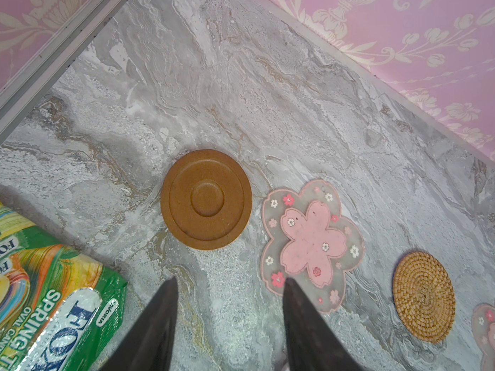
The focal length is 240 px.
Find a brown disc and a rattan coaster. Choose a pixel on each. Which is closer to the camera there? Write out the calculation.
Brown disc: at (206, 196), depth ≈ 28.4 cm
Rattan coaster: at (422, 285), depth ≈ 33.7 cm
Depths: 28.4 < 33.7
Answer: brown disc
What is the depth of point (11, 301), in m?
0.198
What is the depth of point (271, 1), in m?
0.418
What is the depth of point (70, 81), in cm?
27.8
